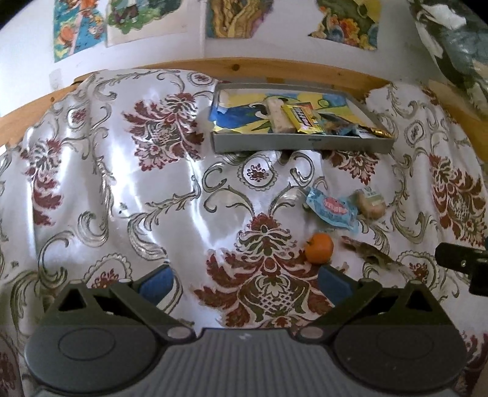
The small orange and the blue snack packet located at (332, 211): which of them is farther from the lens?

The blue snack packet

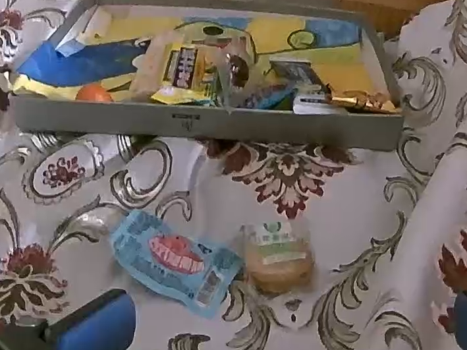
The gold foil wrapper and the round tan biscuit: which of them is farther from the lens?

The gold foil wrapper

